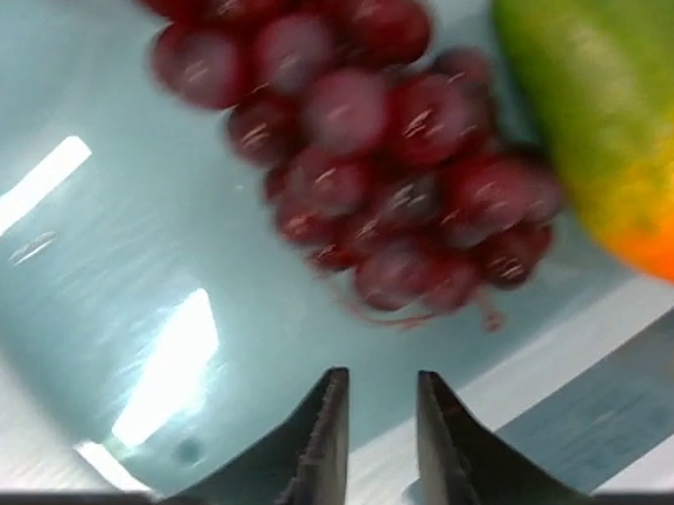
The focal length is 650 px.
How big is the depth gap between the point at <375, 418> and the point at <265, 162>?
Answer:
58 millimeters.
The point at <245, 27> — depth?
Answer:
161 millimeters.
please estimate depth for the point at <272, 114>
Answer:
162 millimeters.
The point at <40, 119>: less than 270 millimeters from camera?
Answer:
Yes.
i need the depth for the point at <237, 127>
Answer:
167 millimeters.
